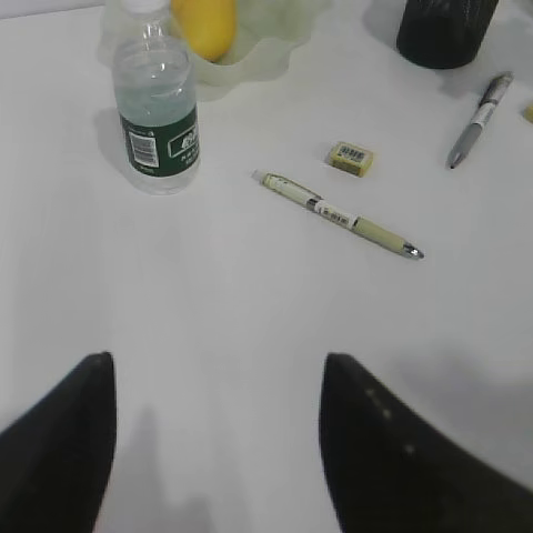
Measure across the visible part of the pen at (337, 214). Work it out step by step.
Actual size ≈ 14.9 cm
Edge pixels: (256, 172), (421, 258)
Size in the image = √((421 − 256)² + (258 − 172)²) = 186 px
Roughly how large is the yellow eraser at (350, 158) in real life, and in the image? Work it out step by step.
Actual size ≈ 3.3 cm
Edge pixels: (333, 151), (370, 166)
Size in the image = √((370 − 333)² + (166 − 151)²) = 40 px
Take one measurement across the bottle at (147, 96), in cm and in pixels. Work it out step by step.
Actual size ≈ 5.6 cm
Edge pixels: (116, 100), (195, 91)
Size in the image = √((195 − 116)² + (100 − 91)²) = 80 px
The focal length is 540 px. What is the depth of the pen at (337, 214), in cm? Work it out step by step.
Depth = focal length × actual size / size in the image = 540 × 14.9 / 186 = 43.3 cm
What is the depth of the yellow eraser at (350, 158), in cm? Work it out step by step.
Depth = focal length × actual size / size in the image = 540 × 3.3 / 40 = 44.5 cm
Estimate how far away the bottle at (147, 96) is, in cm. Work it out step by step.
Depth = focal length × actual size / size in the image = 540 × 5.6 / 80 = 37.8 cm
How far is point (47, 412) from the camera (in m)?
0.09
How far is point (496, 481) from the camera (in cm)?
7.3
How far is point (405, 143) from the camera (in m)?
0.48
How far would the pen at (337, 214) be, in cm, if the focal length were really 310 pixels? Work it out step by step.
Depth = focal length × actual size / size in the image = 310 × 14.9 / 186 = 24.8 cm
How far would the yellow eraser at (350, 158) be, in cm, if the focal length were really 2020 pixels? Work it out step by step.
Depth = focal length × actual size / size in the image = 2020 × 3.3 / 40 = 166.7 cm
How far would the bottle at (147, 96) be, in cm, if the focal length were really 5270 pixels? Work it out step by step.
Depth = focal length × actual size / size in the image = 5270 × 5.6 / 80 = 368.9 cm
